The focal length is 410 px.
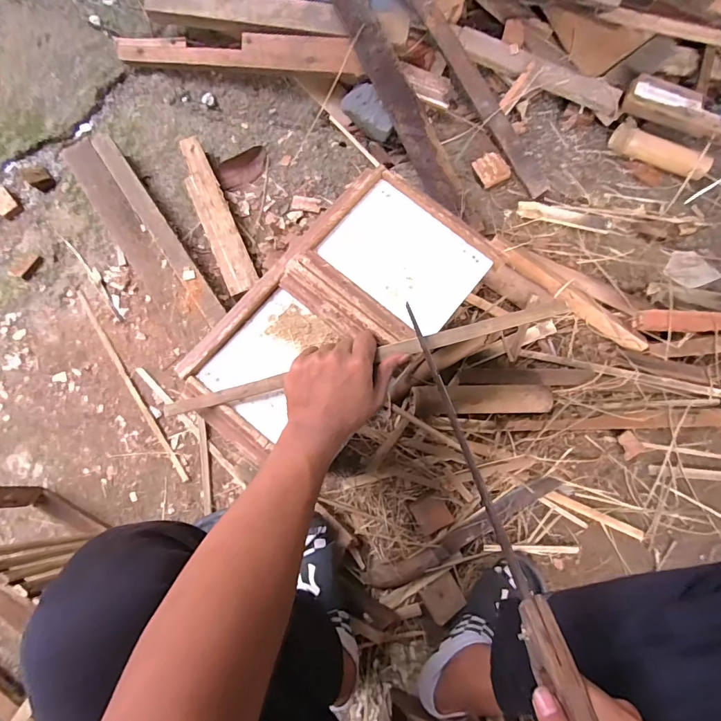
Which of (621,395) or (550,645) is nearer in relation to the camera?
(550,645)

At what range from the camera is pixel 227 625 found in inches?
9.27

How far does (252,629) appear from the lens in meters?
0.24

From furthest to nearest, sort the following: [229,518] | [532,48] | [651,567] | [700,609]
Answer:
[532,48], [651,567], [700,609], [229,518]

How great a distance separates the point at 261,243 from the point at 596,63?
758 mm

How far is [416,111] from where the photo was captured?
741 millimetres

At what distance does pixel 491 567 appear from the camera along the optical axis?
707 millimetres

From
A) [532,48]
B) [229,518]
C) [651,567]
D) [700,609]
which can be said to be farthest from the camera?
[532,48]

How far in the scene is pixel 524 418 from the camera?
28.52 inches

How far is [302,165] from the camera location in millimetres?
849

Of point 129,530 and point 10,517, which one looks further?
point 10,517

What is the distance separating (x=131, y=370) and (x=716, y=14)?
120.4cm

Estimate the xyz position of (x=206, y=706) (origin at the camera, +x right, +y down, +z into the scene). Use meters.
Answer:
(-0.076, 0.170, 0.202)

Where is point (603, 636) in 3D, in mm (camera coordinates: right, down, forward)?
(258, 293, 437)

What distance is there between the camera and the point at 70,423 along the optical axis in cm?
74.3

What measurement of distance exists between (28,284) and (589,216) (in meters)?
1.10

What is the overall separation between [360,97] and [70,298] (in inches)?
27.13

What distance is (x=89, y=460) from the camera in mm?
727

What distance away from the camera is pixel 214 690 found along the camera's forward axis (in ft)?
0.69

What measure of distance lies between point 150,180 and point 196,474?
1.970 feet

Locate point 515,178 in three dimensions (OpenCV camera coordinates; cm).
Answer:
(30.7, -36.0, 81.3)

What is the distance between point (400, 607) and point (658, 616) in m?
0.39

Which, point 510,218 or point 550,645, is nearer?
point 550,645
